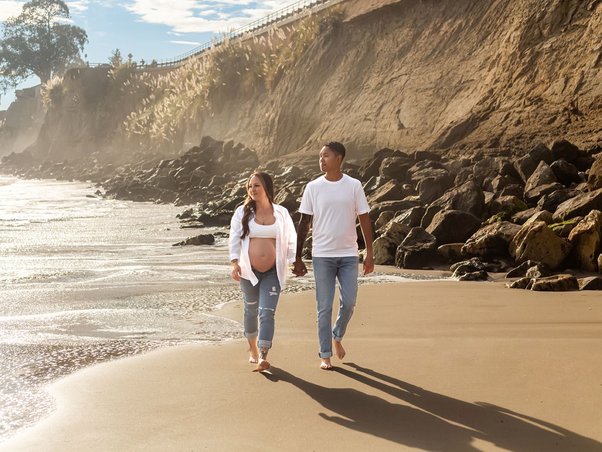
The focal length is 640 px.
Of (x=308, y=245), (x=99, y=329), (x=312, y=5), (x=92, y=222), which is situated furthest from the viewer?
(x=312, y=5)

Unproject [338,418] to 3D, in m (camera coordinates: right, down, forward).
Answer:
(0.21, 1.08, 3.58)

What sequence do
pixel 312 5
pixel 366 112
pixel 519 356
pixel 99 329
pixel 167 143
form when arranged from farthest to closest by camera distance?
pixel 167 143, pixel 312 5, pixel 366 112, pixel 99 329, pixel 519 356

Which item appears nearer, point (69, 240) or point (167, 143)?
point (69, 240)

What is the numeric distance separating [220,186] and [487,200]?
50.3 feet

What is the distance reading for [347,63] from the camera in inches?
1225

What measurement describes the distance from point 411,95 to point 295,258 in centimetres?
2228

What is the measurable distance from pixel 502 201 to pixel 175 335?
26.6ft

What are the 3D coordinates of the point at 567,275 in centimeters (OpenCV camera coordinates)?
(304, 56, 731)

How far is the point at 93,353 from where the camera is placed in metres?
5.01

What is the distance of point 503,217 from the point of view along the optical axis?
451 inches

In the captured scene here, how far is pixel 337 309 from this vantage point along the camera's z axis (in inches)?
255

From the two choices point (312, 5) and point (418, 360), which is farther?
point (312, 5)

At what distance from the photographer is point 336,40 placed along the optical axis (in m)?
32.6

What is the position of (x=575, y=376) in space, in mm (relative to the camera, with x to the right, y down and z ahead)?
(1740, 952, 4071)

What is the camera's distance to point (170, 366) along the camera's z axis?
15.1 feet

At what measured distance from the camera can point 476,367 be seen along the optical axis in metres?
4.39

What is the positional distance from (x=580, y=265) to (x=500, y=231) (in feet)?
4.73

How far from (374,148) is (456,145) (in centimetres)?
560

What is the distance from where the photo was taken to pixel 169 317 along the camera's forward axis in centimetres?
639

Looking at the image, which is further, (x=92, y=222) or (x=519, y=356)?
(x=92, y=222)

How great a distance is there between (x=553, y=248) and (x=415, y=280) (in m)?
1.91

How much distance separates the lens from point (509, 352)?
4.69m
